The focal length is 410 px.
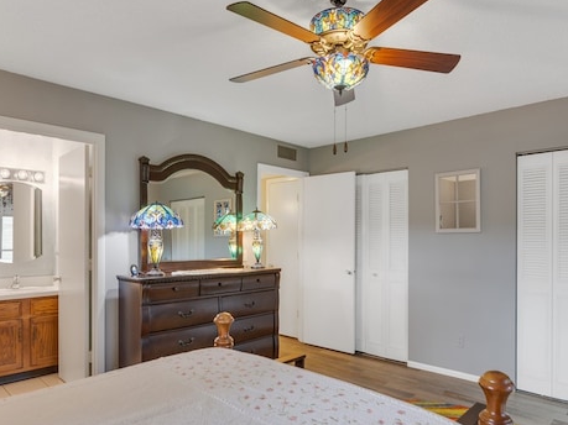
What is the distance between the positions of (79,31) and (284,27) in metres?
1.39

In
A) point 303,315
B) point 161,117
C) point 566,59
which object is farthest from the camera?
point 303,315

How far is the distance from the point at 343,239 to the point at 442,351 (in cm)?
162

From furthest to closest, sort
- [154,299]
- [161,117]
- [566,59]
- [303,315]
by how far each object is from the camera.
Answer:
[303,315], [161,117], [154,299], [566,59]

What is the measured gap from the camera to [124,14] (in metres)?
2.25

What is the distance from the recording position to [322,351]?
4810 millimetres

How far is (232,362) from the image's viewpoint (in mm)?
1896

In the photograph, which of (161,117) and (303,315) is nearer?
(161,117)

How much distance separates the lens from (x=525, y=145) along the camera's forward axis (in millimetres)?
3505

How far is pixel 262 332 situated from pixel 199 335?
2.34 ft

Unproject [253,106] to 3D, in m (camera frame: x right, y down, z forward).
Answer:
(-0.27, -0.93, 3.71)

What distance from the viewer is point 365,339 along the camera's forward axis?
15.3 ft

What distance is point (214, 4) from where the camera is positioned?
2129 mm

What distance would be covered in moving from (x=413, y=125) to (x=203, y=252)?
250 cm

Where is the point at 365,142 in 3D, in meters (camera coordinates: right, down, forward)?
(0.95, -0.80, 4.74)

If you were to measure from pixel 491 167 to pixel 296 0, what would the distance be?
2.56 m

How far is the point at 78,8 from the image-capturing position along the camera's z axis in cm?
221

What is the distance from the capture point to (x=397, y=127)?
4.30 meters

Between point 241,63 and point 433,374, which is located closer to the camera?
point 241,63

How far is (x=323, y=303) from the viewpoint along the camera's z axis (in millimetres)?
4950

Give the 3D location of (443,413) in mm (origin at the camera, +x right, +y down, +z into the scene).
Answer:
(1220, 1538, 2996)

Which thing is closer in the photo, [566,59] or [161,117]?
[566,59]

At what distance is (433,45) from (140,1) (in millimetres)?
1622
